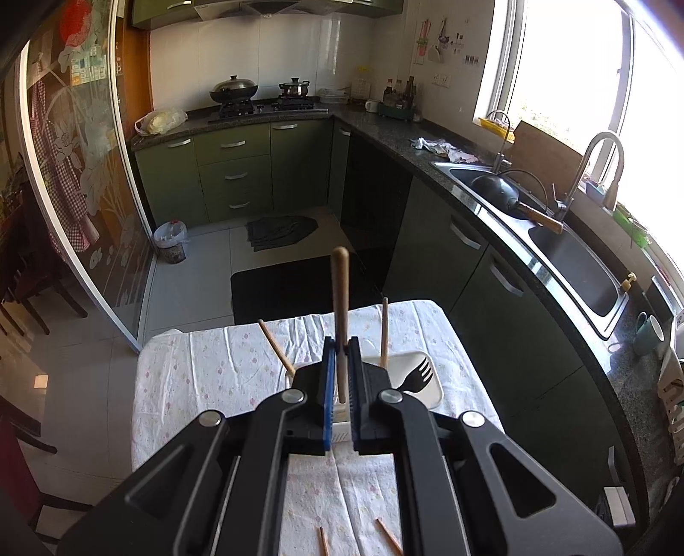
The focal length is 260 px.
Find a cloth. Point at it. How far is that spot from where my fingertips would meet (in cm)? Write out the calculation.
Where the fingertips would meet: at (339, 349), depth ≈ 13.1 cm
Cloth: at (269, 232), depth ≈ 178.2 cm
Forward = object depth - fingertip depth = 178.2 - 13.1 = 165.1 cm
Right of the fingertips ≈ -49.0 cm
Down from the fingertips ≈ -37.5 cm
Distance = sqrt(forward^2 + right^2 + down^2) = sqrt(165.1^2 + (-49.0)^2 + (-37.5)^2) = 176.3 cm
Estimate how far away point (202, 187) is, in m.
1.473
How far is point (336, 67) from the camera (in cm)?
160.2
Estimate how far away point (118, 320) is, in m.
0.878
